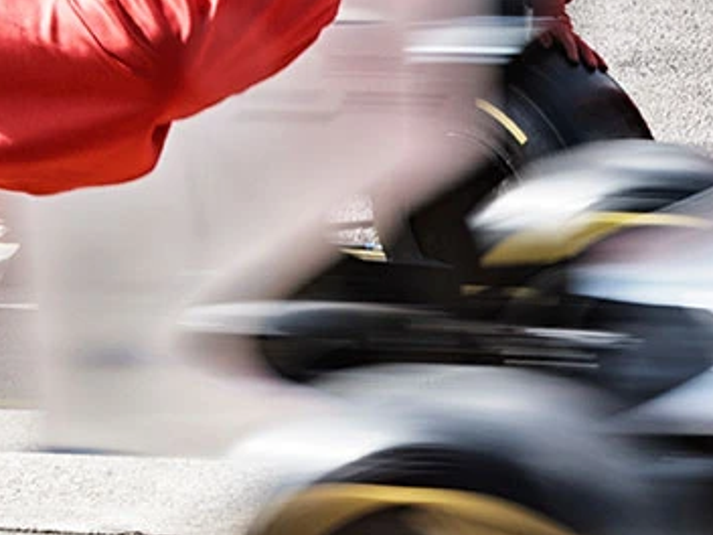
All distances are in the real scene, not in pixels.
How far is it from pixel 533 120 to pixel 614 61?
3990 mm

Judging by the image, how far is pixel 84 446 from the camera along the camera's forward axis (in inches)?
156

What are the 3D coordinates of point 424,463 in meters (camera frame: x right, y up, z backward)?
(0.10, -0.28, -3.05)

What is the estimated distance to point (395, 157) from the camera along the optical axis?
4.16 meters

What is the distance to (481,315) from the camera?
3.33 metres

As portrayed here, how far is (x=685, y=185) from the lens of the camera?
3756mm

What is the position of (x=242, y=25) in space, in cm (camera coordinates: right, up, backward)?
(-11, 24, -206)

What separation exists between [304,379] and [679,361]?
75cm

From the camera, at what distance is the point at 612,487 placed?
9.58 ft

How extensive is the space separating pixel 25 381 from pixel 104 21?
12.1ft

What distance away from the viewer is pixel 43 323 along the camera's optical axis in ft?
13.1

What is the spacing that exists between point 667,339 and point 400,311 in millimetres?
564

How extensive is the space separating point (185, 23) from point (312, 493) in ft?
4.08

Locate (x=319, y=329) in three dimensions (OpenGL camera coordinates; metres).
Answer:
(-0.06, -0.10, -3.52)

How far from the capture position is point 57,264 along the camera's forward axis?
3.97m

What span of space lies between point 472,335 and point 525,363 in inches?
6.1

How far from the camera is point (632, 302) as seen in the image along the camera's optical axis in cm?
311

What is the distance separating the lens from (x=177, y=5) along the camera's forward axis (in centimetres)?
203
